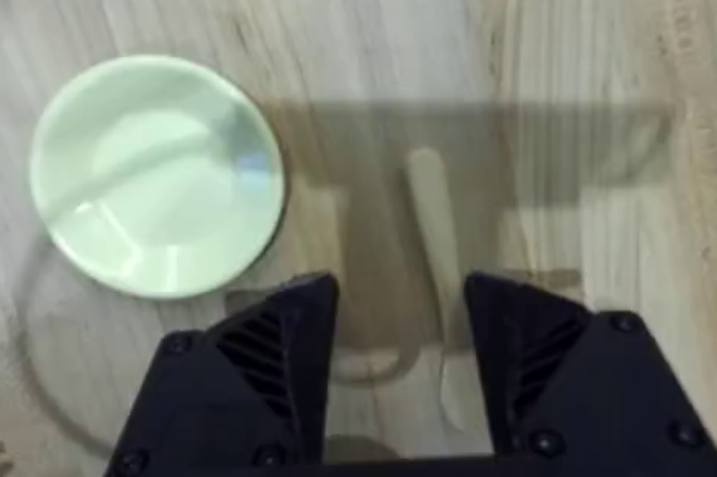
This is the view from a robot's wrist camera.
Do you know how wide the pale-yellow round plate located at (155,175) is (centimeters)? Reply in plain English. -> For the pale-yellow round plate located at (155,175), the width is 8.1 cm.
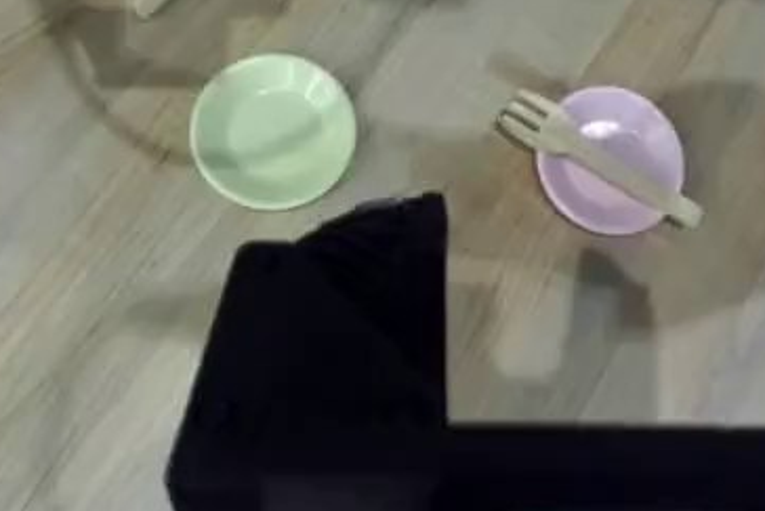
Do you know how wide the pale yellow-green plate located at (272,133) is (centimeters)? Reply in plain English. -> For the pale yellow-green plate located at (272,133), the width is 7.9 cm.
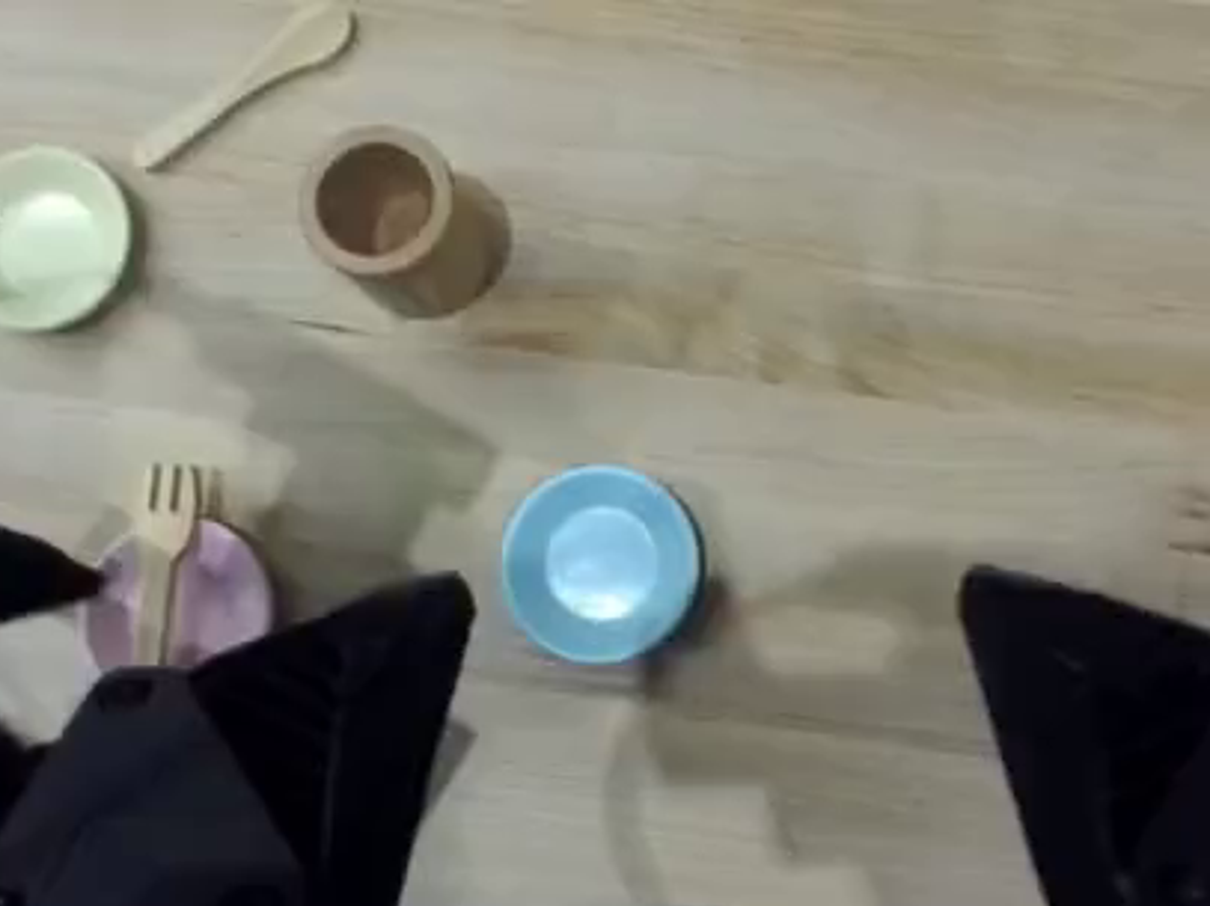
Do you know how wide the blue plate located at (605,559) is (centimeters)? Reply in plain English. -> For the blue plate located at (605,559), the width is 8.1 cm.
